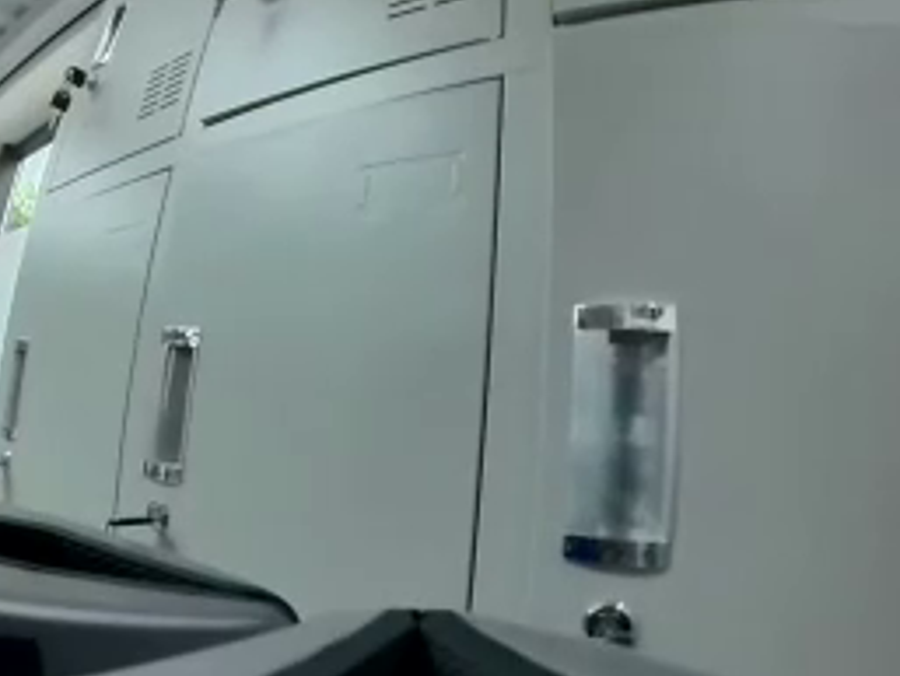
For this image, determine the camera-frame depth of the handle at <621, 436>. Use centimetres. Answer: approx. 22.1 cm
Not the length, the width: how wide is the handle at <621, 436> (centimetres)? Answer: approx. 4.6 cm
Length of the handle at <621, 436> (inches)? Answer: approx. 4.6 in
